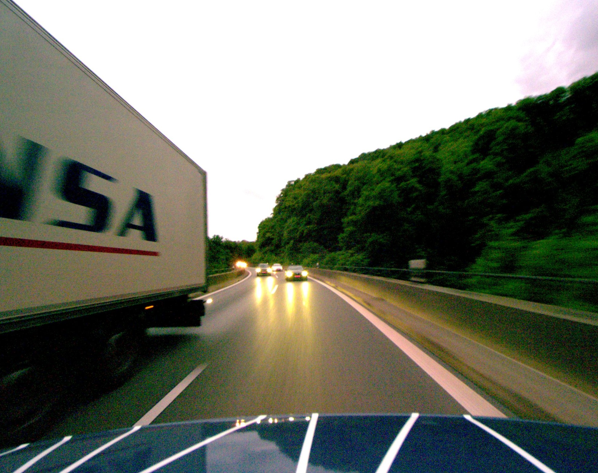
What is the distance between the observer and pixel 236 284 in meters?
24.9

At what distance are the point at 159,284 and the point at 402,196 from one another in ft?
245

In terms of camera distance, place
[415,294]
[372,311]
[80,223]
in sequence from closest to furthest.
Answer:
[80,223]
[415,294]
[372,311]

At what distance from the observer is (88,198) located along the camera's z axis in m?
3.61

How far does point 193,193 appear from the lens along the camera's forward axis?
680 cm

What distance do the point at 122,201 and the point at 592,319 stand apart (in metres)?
12.2

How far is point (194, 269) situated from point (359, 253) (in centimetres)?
6541

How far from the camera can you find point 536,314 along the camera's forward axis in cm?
1255

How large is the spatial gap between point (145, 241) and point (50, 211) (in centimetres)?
162

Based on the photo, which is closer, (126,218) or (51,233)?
(51,233)

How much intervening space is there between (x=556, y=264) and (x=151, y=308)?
57.6ft

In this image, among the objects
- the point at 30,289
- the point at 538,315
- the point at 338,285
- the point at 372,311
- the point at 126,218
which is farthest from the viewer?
the point at 338,285

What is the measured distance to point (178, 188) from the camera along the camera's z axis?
6.00 m

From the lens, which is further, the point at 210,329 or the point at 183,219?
the point at 210,329

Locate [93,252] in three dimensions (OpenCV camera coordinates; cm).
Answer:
(-238, 21, 361)

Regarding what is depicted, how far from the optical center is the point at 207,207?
752 centimetres

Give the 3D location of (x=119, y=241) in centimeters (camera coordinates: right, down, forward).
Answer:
(-237, 8, 412)

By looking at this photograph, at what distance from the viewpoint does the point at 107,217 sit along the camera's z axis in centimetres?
392

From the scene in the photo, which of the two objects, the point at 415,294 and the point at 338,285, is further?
the point at 338,285

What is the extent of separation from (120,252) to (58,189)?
3.68 feet

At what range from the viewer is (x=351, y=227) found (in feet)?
231

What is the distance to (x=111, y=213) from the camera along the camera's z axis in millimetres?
4006

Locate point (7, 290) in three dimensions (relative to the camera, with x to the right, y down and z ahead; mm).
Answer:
(-2437, 466, 2608)
